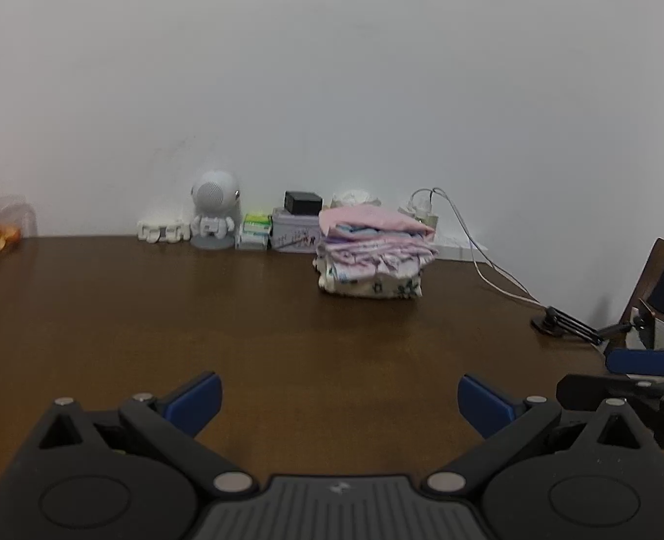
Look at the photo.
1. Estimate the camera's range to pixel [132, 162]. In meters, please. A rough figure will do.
0.60
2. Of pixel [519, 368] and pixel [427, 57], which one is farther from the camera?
pixel [427, 57]
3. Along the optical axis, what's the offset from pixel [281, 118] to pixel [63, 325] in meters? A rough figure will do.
-0.28
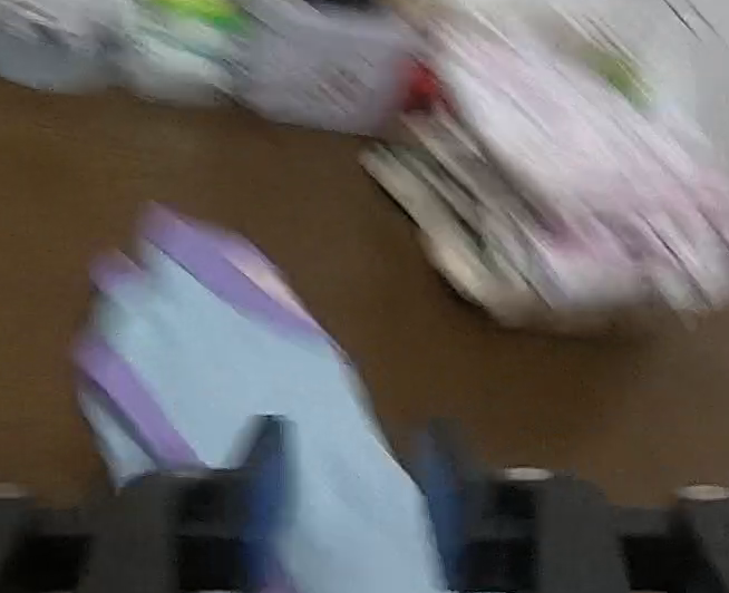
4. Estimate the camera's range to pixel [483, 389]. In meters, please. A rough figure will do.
0.35
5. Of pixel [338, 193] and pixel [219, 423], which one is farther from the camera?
pixel [338, 193]
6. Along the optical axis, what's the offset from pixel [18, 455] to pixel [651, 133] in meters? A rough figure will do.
0.17
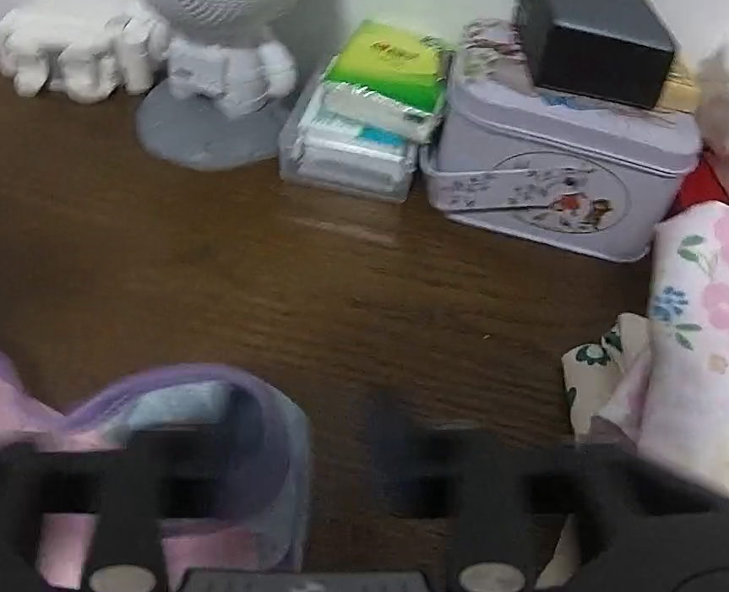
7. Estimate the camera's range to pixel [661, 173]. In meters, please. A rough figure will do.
0.22
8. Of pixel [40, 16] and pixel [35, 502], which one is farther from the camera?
pixel [40, 16]
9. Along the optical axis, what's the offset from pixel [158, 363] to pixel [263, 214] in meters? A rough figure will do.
0.05
